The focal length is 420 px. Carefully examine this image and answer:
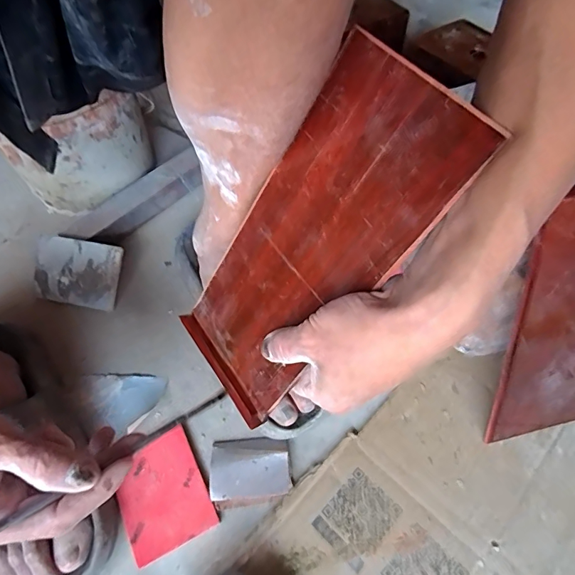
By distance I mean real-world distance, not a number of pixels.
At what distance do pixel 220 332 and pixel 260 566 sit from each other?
0.648ft

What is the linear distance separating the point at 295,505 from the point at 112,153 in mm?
437

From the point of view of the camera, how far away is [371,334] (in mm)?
223

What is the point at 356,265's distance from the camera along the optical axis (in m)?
0.26

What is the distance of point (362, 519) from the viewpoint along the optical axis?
14.44 inches

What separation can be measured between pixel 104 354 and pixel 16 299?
0.457 ft

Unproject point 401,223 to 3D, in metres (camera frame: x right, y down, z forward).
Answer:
(0.064, -0.036, 0.236)

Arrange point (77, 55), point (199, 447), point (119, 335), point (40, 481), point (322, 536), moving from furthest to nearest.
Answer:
point (119, 335)
point (199, 447)
point (322, 536)
point (77, 55)
point (40, 481)

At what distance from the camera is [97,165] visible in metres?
0.50

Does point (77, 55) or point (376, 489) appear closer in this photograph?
point (77, 55)

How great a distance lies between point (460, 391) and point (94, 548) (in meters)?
0.36

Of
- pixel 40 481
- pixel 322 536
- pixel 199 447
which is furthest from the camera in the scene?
pixel 199 447

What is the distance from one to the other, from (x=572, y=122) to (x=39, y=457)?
1.053 ft

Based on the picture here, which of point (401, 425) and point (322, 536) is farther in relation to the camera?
point (401, 425)

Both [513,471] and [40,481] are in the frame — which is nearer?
[40,481]

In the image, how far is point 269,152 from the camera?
0.27 m

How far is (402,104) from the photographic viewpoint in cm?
22.9

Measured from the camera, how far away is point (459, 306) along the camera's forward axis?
0.651 ft

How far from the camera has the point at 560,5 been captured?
0.572 feet

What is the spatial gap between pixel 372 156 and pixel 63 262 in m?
0.40

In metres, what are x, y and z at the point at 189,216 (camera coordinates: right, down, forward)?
(-0.135, -0.098, 0.578)

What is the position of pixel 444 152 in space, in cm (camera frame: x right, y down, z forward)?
(8.1, -7.0, 21.7)

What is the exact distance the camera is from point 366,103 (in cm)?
24.3
